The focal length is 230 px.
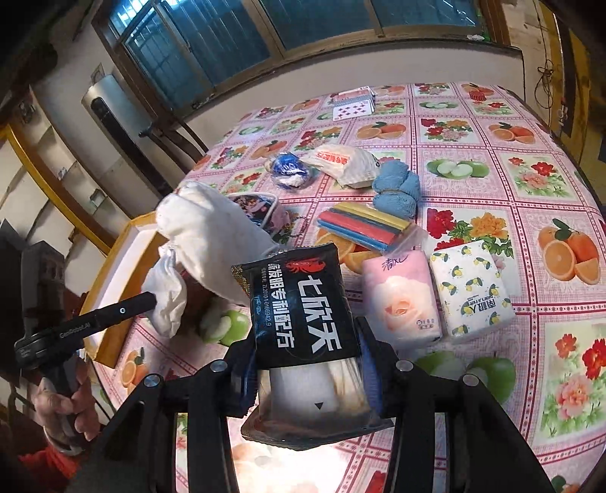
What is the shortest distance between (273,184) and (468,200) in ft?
0.940

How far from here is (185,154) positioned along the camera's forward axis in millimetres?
1265

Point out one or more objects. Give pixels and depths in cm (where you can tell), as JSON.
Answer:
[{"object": "yellow box", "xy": [116, 340], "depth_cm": 27.0}, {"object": "blue cloth", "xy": [396, 190], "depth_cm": 21.7}, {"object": "fruit-print tablecloth", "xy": [530, 228]}]

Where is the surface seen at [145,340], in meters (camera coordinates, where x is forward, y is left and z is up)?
(0.272, 0.246, -0.119)

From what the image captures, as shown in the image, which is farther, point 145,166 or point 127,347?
point 145,166

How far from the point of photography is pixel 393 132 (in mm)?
337

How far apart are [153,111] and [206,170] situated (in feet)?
6.193

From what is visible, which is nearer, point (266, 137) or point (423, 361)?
point (423, 361)

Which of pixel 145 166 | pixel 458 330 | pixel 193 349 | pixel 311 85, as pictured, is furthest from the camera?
pixel 145 166

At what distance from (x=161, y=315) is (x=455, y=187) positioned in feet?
1.149

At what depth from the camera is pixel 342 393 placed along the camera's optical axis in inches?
3.35

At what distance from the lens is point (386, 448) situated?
0.394 ft

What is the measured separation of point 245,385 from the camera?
74 mm

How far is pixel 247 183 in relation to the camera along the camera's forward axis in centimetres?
40.7

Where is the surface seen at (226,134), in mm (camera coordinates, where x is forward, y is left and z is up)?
(619, 257, 394)

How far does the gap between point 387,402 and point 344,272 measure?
162mm

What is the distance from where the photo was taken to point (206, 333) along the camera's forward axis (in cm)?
24.2

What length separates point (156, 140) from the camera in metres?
1.002
